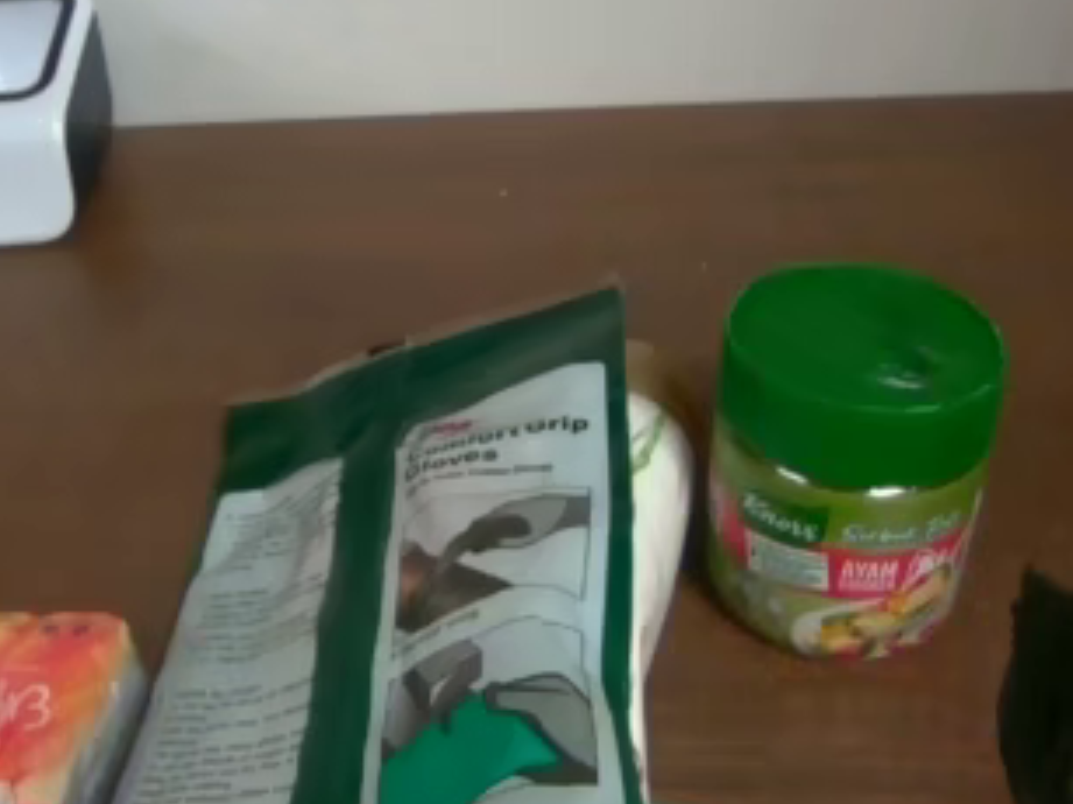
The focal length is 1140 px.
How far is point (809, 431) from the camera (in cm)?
26.3
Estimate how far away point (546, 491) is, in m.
0.280
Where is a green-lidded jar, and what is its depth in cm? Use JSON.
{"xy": [861, 386], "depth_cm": 26.2}
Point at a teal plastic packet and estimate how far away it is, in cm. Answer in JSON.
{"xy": [386, 735], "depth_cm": 24.0}
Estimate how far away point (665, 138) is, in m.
0.585
